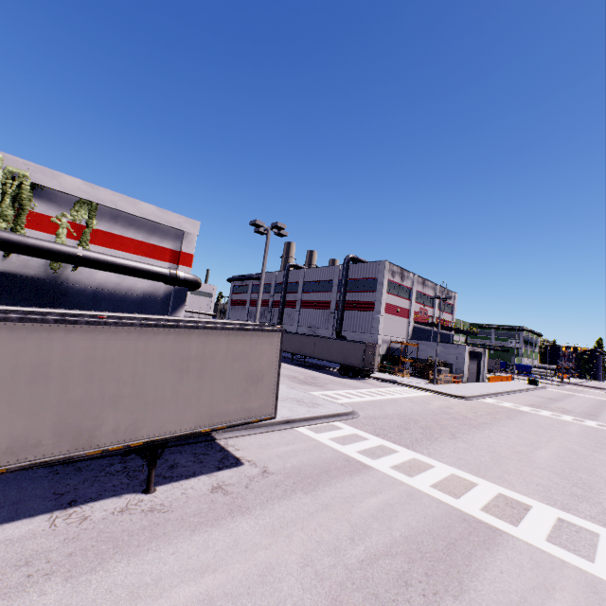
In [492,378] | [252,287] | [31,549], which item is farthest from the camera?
[252,287]

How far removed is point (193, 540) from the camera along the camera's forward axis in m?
5.73

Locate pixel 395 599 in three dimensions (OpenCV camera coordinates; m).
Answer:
(1.52, 4.88, 4.98)

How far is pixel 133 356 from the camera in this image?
6.62 metres

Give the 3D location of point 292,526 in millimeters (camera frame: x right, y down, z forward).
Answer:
(-233, 4801, 6496)

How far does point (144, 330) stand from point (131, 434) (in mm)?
2251

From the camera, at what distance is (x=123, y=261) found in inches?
705

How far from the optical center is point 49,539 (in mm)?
5312

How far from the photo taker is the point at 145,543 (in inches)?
216

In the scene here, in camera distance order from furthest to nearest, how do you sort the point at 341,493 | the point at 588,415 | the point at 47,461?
the point at 588,415
the point at 341,493
the point at 47,461

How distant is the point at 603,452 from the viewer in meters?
15.7

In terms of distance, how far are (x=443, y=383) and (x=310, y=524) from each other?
1316 inches

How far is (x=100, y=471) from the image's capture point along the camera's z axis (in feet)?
25.4

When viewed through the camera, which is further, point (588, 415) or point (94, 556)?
point (588, 415)

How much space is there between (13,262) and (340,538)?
19.7m

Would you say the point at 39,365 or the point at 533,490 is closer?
the point at 39,365

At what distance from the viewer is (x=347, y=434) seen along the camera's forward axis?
43.5 ft

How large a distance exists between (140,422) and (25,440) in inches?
74.7

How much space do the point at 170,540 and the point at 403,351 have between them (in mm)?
42894

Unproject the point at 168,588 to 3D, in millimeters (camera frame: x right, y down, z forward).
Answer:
(-2072, 4383, 4652)

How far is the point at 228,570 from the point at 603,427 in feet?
97.9

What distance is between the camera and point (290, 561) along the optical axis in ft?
18.1

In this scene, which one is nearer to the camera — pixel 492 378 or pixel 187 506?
pixel 187 506
